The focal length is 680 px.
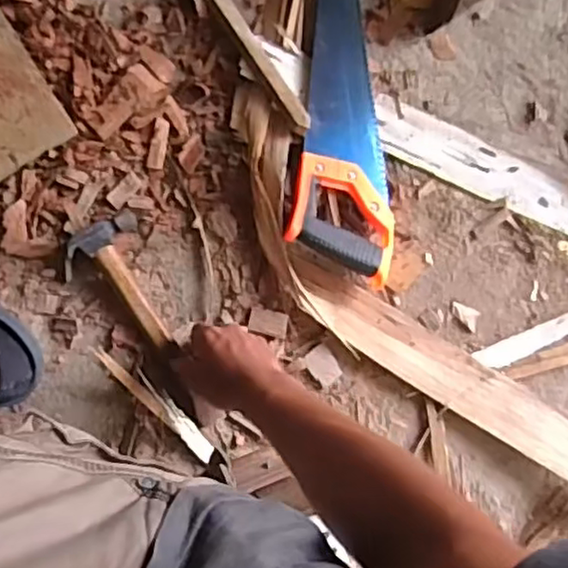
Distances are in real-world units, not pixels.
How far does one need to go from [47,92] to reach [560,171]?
1.909ft

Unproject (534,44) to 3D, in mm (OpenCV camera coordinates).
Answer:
(298, -286, 857)

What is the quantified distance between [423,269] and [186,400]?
1.017ft

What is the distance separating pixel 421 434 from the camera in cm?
76.8

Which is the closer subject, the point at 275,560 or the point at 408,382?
the point at 275,560

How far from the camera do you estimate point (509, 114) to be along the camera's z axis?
840 millimetres

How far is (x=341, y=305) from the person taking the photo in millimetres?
761

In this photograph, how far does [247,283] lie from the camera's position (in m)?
0.745

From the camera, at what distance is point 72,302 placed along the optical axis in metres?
0.703

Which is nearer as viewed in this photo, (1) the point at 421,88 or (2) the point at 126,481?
(2) the point at 126,481

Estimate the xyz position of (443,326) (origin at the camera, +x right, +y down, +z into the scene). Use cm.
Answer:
(18.2, 5.0, 79.1)

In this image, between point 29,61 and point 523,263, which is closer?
point 29,61

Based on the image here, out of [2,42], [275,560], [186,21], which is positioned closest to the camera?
[275,560]

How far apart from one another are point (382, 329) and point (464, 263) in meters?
0.129

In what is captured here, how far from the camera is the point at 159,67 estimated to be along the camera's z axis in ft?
2.461

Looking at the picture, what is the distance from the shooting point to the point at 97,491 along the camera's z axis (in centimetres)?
34.7

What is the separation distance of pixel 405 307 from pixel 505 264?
0.436ft

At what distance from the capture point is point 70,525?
32.2 centimetres

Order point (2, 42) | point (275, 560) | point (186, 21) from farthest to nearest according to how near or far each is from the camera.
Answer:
point (186, 21) → point (2, 42) → point (275, 560)

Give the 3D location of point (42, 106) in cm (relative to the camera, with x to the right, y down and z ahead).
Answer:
(-24.9, -18.2, 69.0)

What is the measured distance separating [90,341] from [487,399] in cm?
44.6

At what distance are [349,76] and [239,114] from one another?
136 mm

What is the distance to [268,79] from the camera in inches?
29.32
